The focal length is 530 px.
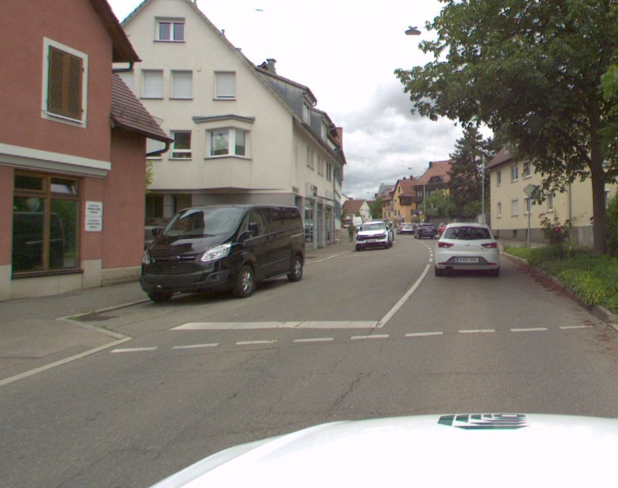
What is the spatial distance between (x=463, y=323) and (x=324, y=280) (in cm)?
701

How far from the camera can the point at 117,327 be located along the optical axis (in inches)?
366

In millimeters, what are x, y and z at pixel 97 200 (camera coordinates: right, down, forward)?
(-4735, -1096, 15027)

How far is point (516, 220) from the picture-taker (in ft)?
136

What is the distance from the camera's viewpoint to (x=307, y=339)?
7.08 metres

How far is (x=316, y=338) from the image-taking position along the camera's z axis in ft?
23.2

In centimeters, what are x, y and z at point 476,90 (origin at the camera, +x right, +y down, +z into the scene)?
(349, -321, 1074)

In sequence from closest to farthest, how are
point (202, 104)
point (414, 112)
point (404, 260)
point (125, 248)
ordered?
point (414, 112)
point (125, 248)
point (404, 260)
point (202, 104)

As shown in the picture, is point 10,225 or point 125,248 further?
point 125,248

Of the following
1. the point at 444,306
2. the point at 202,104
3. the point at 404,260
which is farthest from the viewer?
the point at 202,104

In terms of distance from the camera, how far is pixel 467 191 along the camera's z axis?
186 feet

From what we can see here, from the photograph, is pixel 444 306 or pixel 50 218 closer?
pixel 444 306

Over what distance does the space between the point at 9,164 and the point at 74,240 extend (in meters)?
2.29

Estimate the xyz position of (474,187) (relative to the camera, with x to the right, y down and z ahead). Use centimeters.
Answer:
(1753, -588, 5477)

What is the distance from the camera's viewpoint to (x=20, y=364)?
702cm

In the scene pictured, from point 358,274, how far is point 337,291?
3.85 metres

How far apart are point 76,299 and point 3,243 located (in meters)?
1.66

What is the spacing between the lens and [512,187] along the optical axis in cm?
4229

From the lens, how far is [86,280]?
581 inches

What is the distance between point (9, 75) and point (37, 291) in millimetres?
4374

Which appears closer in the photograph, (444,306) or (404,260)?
(444,306)

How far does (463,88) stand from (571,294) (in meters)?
5.18

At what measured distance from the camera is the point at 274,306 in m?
10.00
